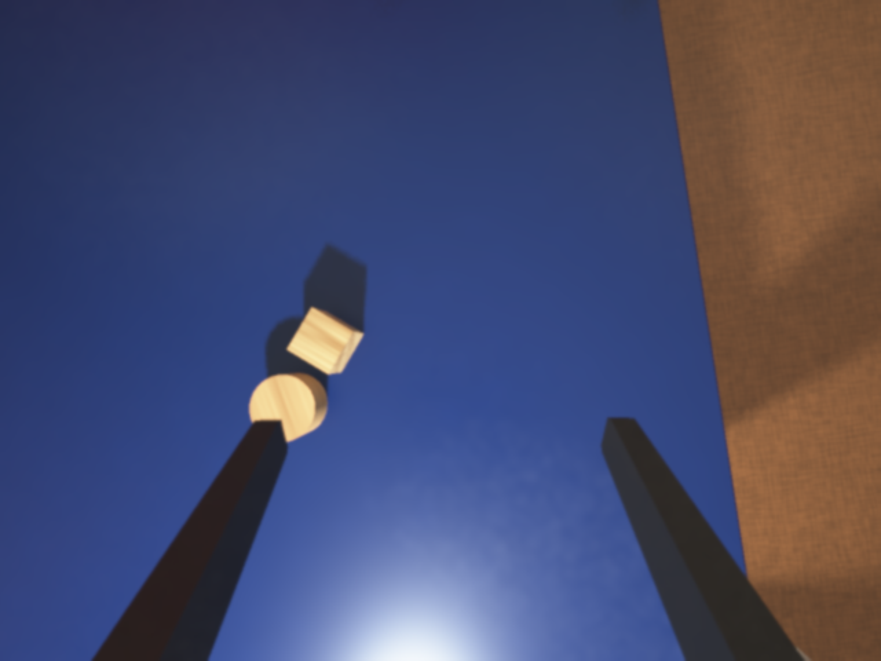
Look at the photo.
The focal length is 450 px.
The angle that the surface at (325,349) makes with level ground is 0°.
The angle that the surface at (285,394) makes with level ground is 0°.
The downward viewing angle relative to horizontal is 86°.
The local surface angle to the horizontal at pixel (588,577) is 0°.
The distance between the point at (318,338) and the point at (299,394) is 3.0 centimeters.
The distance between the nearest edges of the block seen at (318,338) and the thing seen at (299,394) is 1.1 centimeters.
